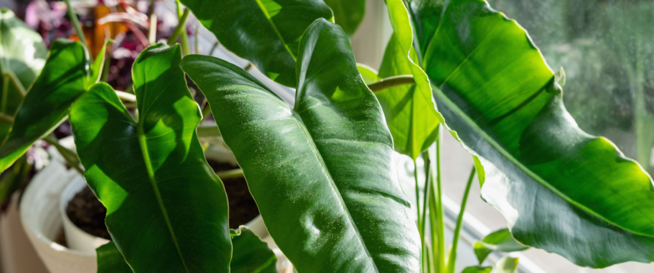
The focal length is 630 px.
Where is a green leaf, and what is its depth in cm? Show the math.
Location: (496, 244)
Edge pixels: (474, 249), (528, 247)
Apparent span = √((528 − 474)² + (249 − 247)²) = 54 px
Actual span ≈ 5.5 cm
Depth = focal length × actual span ÷ apparent span = 630 × 5.5 ÷ 54 = 64.2 cm
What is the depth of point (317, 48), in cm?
51.1
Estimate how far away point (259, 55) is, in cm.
57.3
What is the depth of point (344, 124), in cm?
47.1
